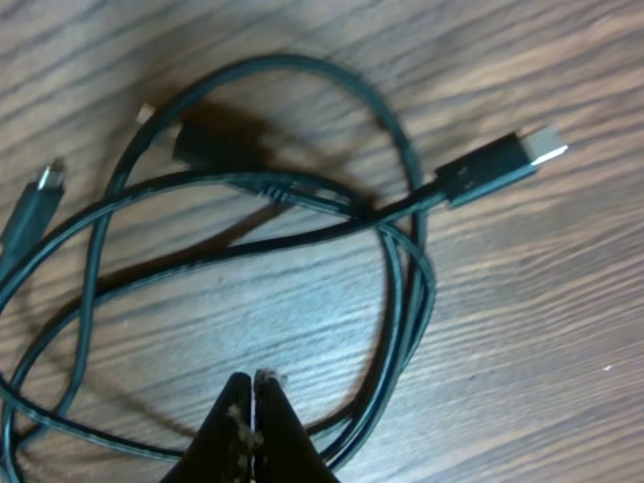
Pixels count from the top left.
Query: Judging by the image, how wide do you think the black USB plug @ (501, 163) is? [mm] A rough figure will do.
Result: Approx. 11 millimetres
